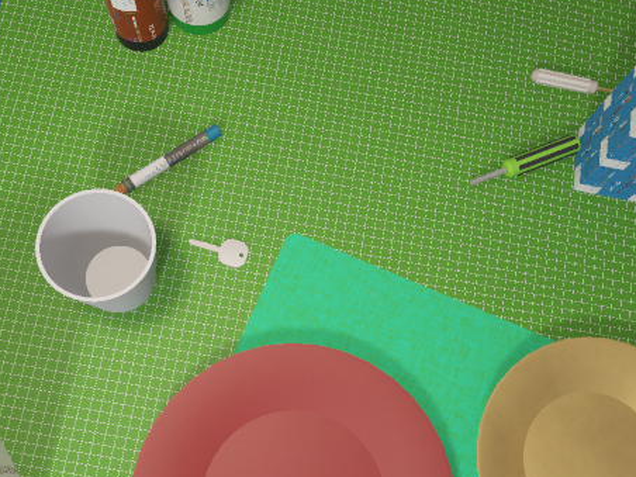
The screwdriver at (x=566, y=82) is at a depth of 715 mm.
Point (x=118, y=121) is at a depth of 677 mm.
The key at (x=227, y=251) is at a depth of 638 mm.
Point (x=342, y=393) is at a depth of 594 mm.
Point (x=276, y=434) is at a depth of 584 mm.
